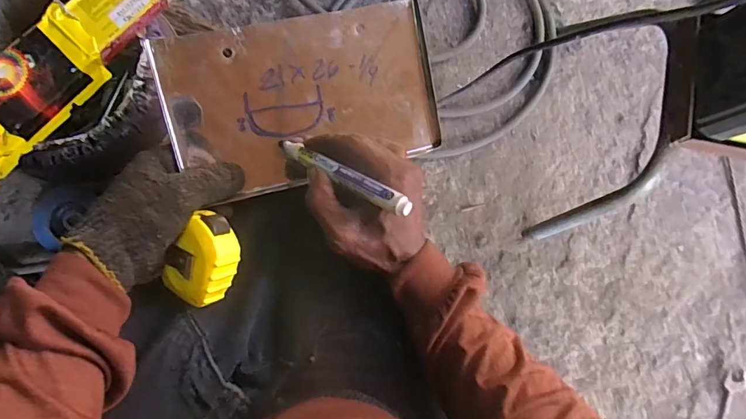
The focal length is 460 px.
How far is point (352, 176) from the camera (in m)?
0.350
